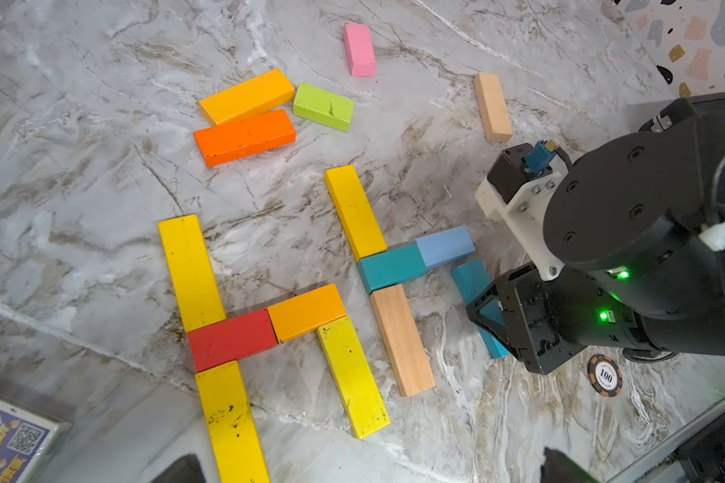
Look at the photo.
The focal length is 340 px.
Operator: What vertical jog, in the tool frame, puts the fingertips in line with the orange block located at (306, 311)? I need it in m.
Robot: down 0.064 metres
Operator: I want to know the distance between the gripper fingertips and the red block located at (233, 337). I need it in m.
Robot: around 0.198 metres
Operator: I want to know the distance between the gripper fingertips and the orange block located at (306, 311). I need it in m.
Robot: around 0.197 metres
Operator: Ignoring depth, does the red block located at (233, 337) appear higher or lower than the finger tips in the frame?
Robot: higher
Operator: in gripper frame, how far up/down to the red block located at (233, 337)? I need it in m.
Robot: down 0.069 metres
